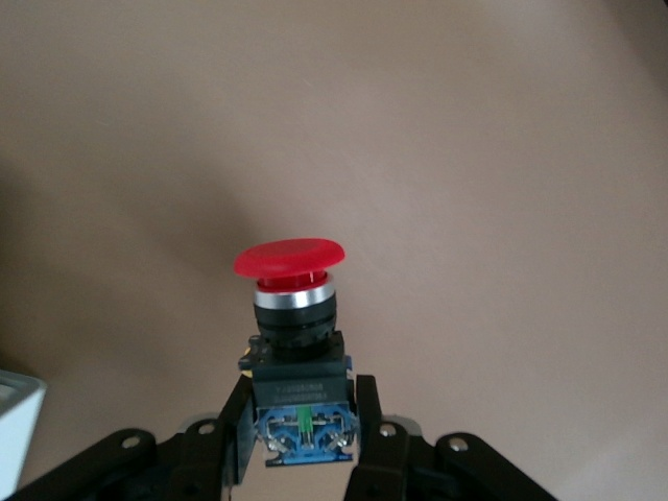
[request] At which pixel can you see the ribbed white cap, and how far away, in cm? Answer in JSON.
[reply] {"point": null, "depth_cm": null}
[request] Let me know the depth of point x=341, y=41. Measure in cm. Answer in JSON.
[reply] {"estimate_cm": 32}
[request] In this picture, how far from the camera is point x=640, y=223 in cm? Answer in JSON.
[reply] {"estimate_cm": 36}
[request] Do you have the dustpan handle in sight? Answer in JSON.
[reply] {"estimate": false}
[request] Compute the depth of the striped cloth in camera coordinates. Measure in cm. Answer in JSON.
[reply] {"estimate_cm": null}
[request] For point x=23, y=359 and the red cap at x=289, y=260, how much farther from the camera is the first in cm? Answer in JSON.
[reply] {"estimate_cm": 20}
